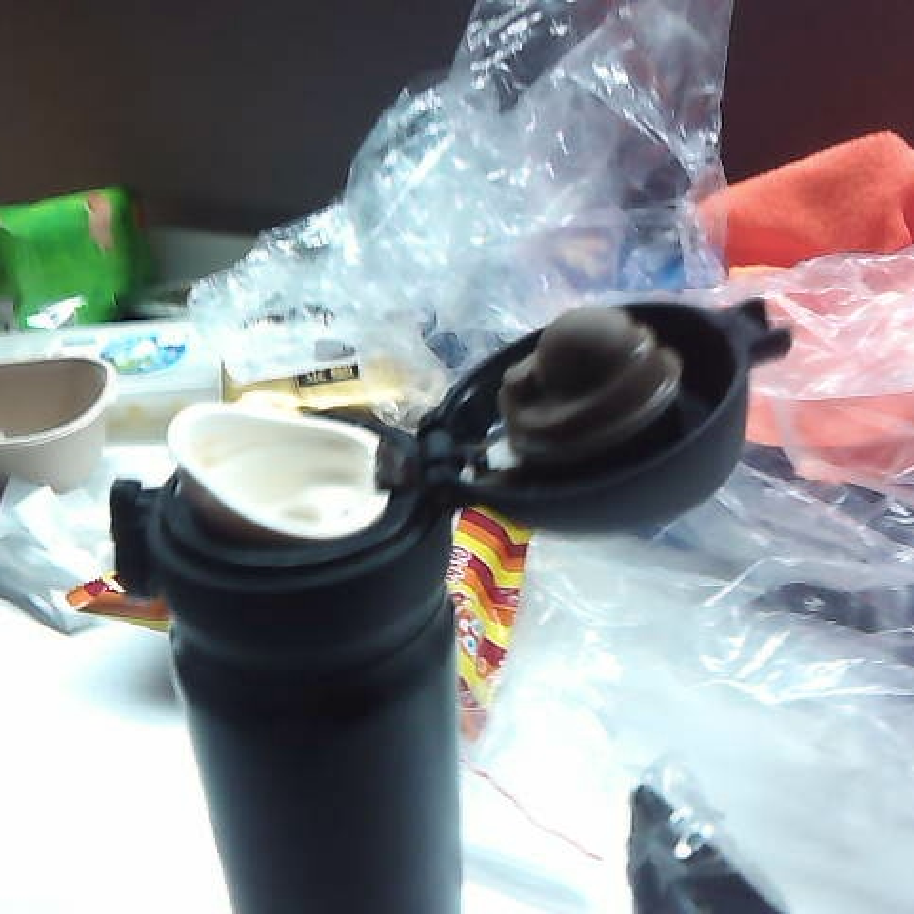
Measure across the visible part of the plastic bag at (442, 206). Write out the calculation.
Physical size ~ 34.5 cm
Opposite edges: (195, 310), (720, 90)
Size in pixels = sqrt((720 - 195)**2 + (310 - 90)**2) = 569 px
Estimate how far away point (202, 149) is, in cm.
76.2
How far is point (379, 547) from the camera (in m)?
0.158
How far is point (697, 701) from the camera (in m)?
0.374
